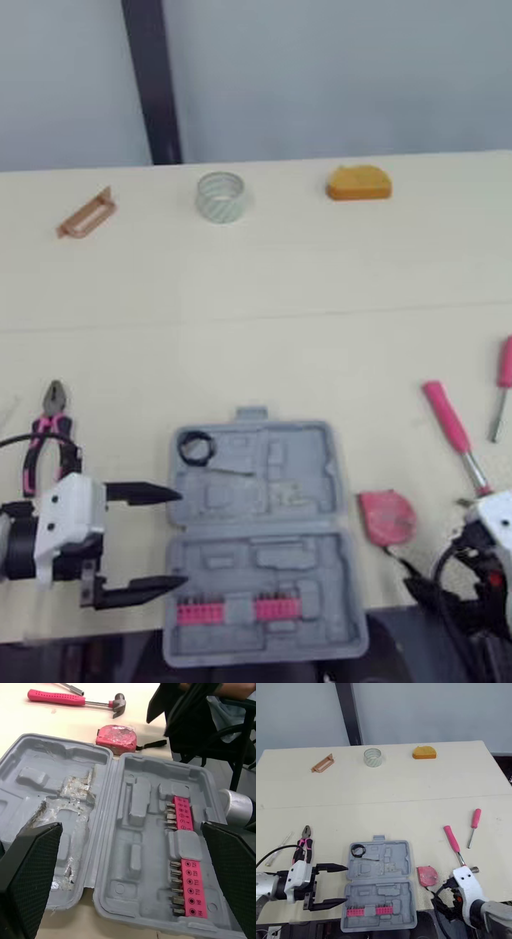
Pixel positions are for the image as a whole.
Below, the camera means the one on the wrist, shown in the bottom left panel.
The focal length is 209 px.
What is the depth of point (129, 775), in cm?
25.6
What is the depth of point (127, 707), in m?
0.404
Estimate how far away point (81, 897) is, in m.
0.165
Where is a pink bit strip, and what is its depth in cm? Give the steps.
Location: (184, 862)
Edges: (191, 859), (196, 916)
Apparent size = √((196 - 191)² + (916 - 859)²) = 57 px
Physical size ≈ 4.6 cm
Distance from the camera = focal length × physical size / apparent size = 209 × 4.6 / 57 = 16.9 cm
